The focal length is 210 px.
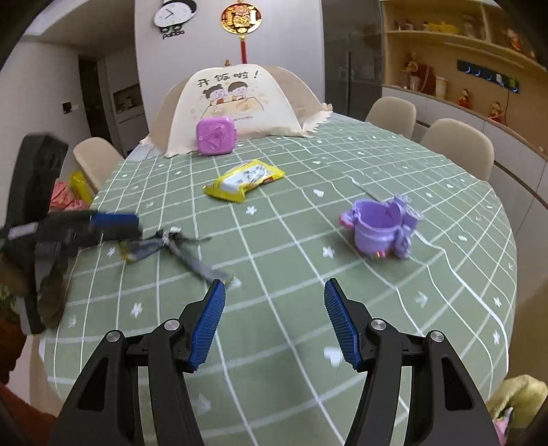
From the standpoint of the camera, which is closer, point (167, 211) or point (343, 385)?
point (343, 385)

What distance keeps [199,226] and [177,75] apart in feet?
6.37

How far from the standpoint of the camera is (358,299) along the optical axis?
6.42 inches

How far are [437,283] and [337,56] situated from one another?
2.14 metres

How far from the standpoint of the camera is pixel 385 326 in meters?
0.07

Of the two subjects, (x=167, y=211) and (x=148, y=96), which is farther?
(x=148, y=96)

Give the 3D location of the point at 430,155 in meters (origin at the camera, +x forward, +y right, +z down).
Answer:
(0.444, 0.432, -0.209)

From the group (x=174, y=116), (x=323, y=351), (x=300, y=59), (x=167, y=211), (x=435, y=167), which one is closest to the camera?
(x=323, y=351)

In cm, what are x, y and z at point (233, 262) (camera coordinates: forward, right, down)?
(20.3, -4.0, 3.1)

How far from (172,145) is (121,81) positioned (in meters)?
3.86

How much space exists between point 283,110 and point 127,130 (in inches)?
149.31

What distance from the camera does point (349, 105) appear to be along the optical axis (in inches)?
62.61

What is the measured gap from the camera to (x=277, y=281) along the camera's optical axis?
18.3cm

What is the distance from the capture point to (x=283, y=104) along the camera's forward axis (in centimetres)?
49.5

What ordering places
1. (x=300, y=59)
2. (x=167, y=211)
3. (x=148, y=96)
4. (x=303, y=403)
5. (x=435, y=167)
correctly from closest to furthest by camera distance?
(x=303, y=403), (x=167, y=211), (x=435, y=167), (x=148, y=96), (x=300, y=59)

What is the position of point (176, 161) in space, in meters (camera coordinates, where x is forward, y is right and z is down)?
(0.435, -0.228, -0.161)

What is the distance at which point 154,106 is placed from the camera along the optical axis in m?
1.47

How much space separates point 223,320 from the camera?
15.6cm

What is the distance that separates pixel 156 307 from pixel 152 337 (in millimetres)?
121

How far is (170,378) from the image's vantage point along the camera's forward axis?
0.154 ft

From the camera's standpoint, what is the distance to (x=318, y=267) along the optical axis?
19.3 cm

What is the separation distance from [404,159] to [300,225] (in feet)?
1.15

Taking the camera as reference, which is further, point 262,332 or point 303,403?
point 262,332
